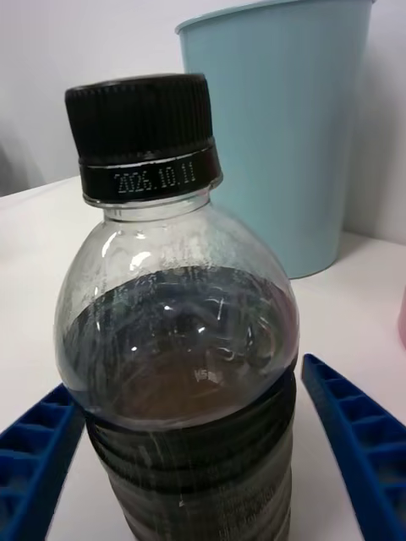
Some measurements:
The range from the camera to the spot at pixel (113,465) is 0.088 m.
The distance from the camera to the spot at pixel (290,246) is 0.305 m.
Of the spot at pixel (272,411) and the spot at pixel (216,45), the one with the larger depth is the spot at pixel (216,45).
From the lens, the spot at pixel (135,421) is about 0.074 m away.
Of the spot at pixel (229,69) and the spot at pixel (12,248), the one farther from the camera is the spot at pixel (12,248).
